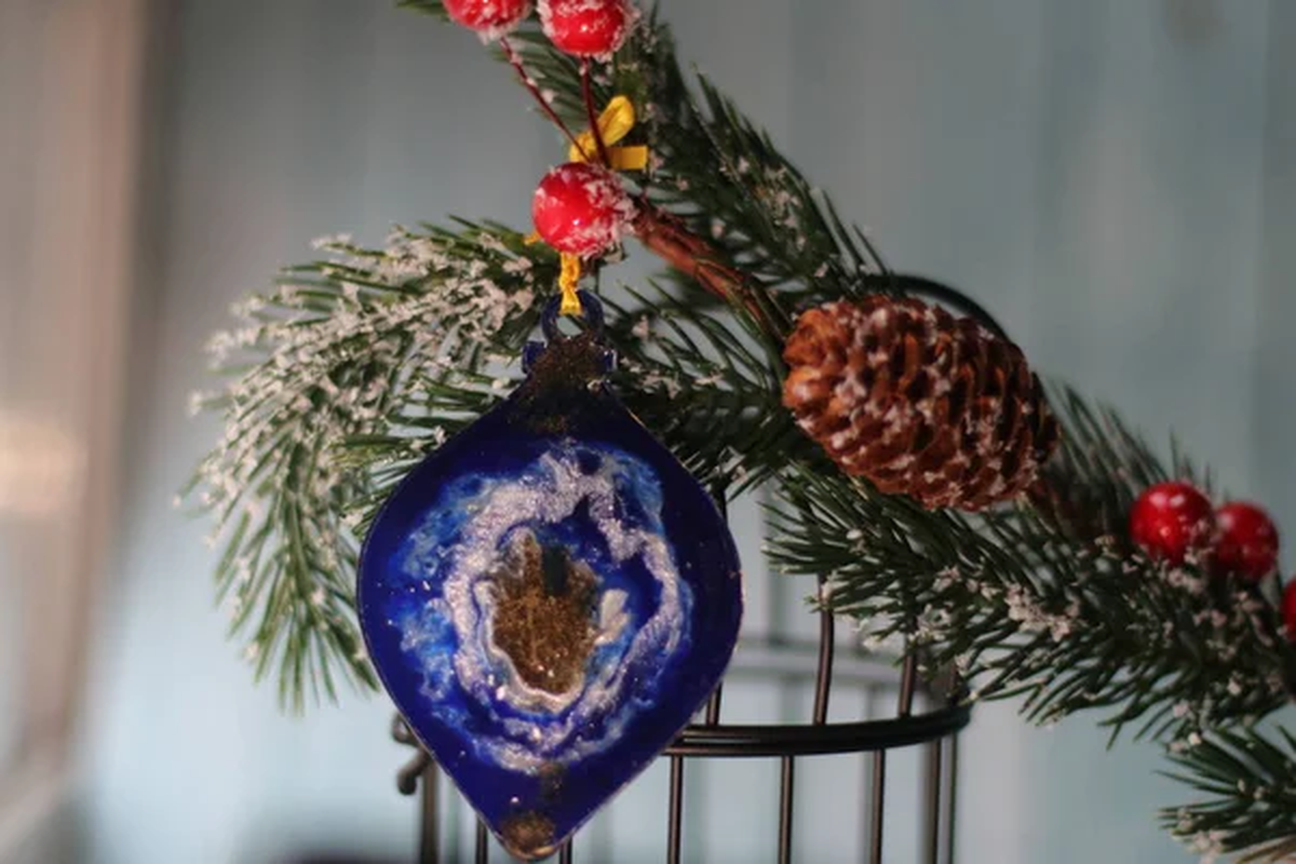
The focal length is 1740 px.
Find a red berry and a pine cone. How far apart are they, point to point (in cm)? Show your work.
Red berry: at (582, 208), depth ≈ 23.1 cm
Pine cone: at (919, 400), depth ≈ 21.5 cm
Gap in the image plane ≈ 4.9 cm
Depth gap = 23.1 - 21.5 = 1.6 cm
Straight-line distance = √(gap in the image plane² + depth gap²) = √(4.9² + 1.6²) = 5.2 cm
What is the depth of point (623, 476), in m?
0.237
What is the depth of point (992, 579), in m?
0.231
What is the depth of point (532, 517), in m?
0.237
